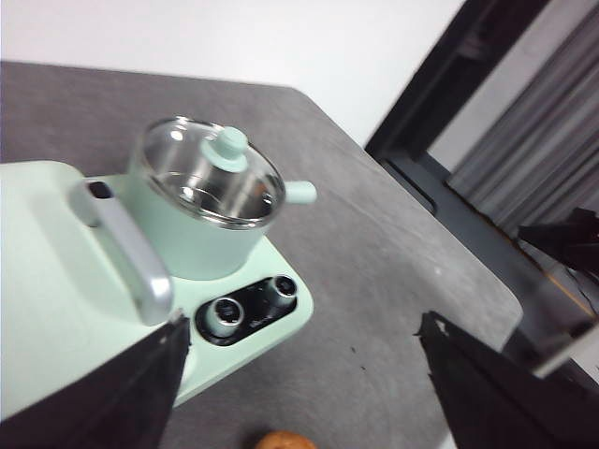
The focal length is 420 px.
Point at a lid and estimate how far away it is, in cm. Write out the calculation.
Position in the image: (202, 166)
Edge pixels: (143, 136), (279, 204)
Apparent size = √((279 − 143)² + (204 − 136)²) = 152 px
Physical size ≈ 14.7 cm
Depth = focal length × physical size ÷ apparent size = 420 × 14.7 ÷ 152 = 40.6 cm
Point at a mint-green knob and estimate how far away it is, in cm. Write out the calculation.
Position in the image: (226, 152)
Edge pixels: (201, 149), (245, 149)
Apparent size = 245 − 201 = 44 px
Physical size ≈ 4.2 cm
Depth = focal length × physical size ÷ apparent size = 420 × 4.2 ÷ 44 = 40.1 cm
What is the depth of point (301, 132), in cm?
95.6
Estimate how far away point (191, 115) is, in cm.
76.5
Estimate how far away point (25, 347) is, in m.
0.285
